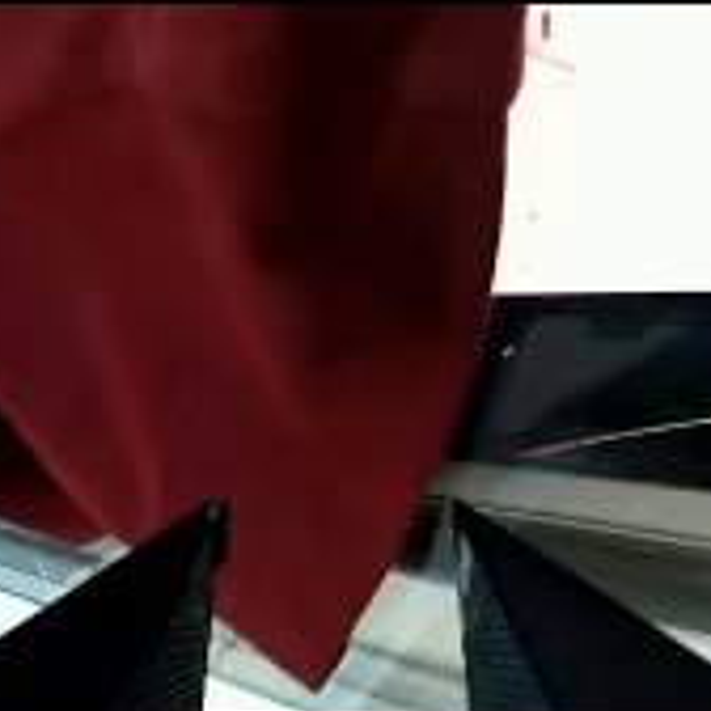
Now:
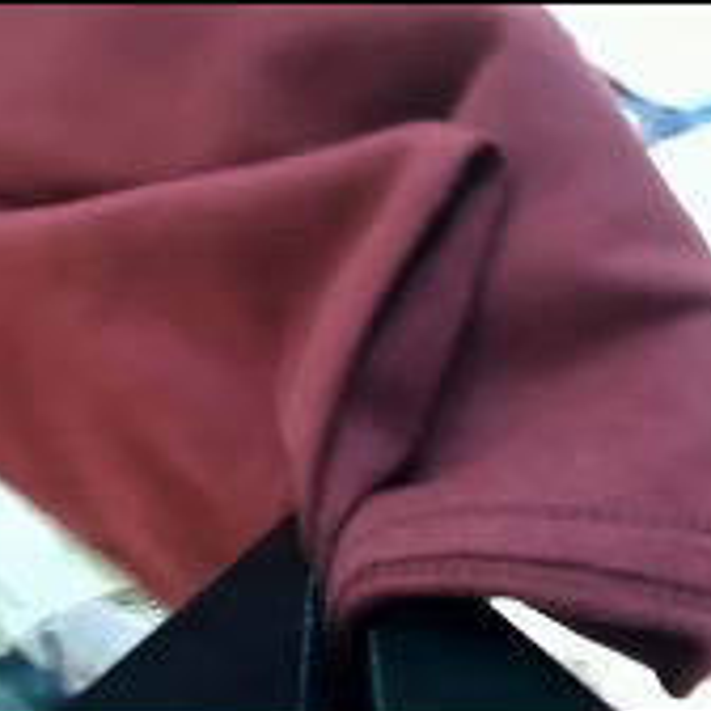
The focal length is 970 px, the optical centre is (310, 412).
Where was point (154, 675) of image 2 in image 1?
on the gripper
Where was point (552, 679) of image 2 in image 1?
on the gripper
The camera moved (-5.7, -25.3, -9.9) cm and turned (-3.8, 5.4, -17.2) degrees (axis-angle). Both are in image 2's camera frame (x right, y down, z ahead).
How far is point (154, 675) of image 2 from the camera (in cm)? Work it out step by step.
In image 1: it moves with the camera, so can't triangulate
Estimated depth ≈ 10.6 cm
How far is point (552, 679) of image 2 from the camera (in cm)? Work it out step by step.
In image 1: it moves with the camera, so can't triangulate
Estimated depth ≈ 10.4 cm
